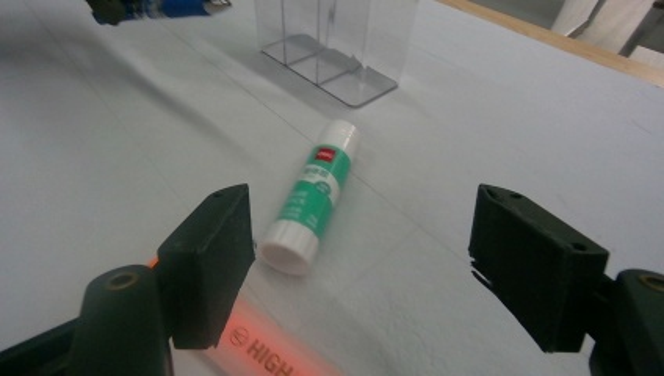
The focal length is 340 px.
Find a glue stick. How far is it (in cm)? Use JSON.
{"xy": [288, 246], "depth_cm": 15.0}
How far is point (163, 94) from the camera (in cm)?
26.4
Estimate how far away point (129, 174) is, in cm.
20.6
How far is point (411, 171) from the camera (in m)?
0.221
